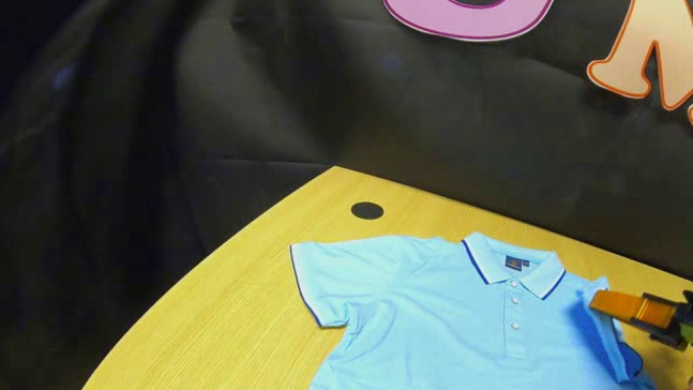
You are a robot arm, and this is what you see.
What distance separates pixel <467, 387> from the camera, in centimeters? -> 26.2 centimeters.
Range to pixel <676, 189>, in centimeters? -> 38.7 centimeters.
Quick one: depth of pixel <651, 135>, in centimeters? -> 38.6 centimeters.
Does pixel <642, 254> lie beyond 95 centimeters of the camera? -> No.
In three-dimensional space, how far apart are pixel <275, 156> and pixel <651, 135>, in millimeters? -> 699 millimeters.
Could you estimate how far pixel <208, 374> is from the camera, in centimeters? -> 28.1 centimeters.
